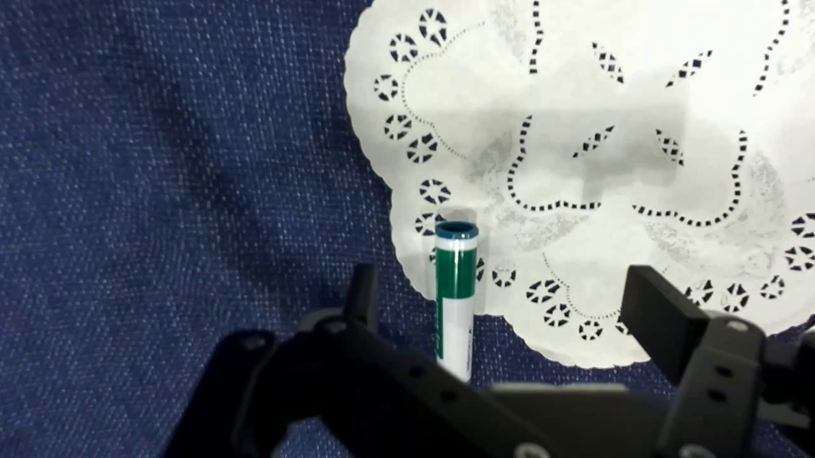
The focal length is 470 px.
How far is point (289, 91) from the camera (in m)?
0.21
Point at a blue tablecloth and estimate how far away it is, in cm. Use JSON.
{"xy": [128, 128], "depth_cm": 21.5}
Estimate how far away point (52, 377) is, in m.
0.26
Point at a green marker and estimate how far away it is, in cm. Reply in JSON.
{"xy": [456, 294], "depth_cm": 21.3}
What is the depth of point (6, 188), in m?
0.23
